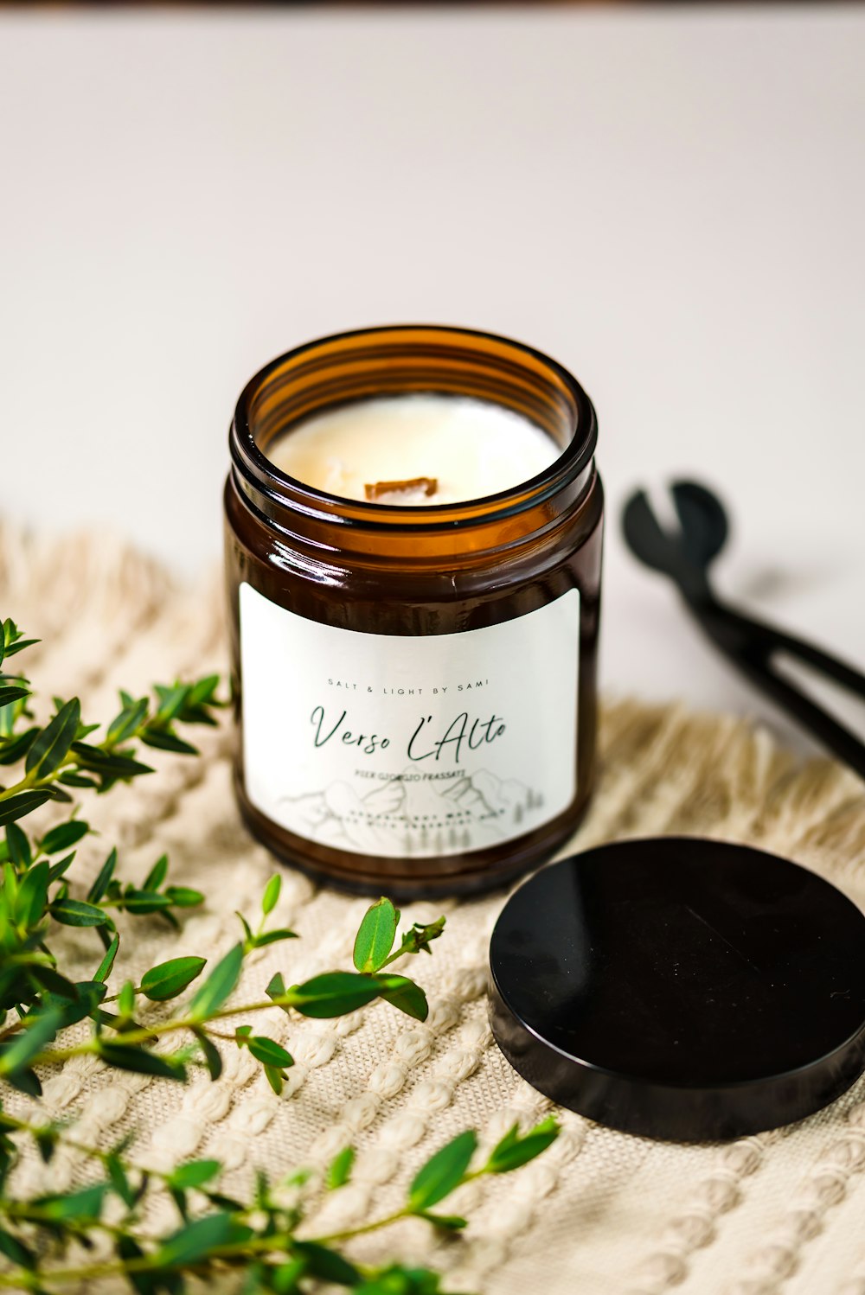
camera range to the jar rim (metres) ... 0.449
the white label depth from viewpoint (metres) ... 0.467
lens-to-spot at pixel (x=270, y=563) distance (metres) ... 0.466
